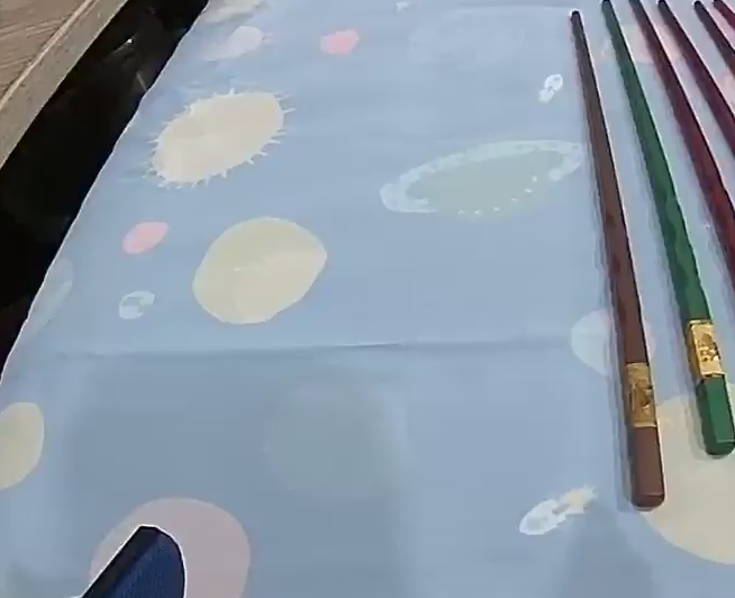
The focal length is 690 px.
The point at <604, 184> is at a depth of 22.5 centimetres.
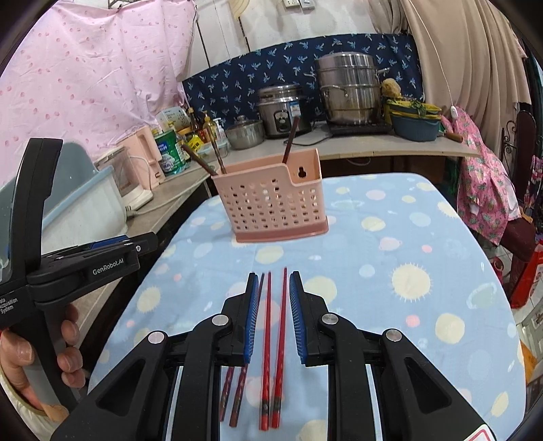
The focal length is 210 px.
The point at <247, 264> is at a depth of 36.8 centimetres.
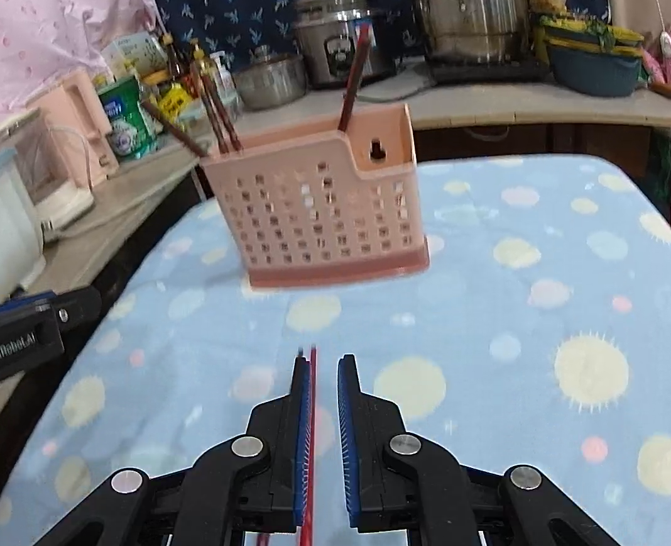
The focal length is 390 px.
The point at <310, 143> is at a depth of 29.4 centimetres.
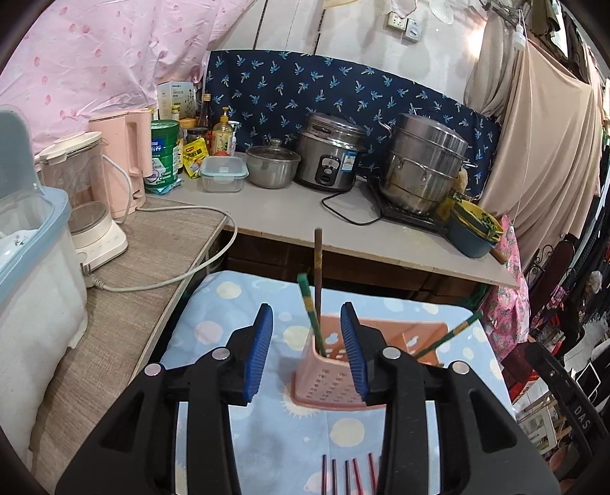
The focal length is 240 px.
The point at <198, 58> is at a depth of 66.0 centimetres.
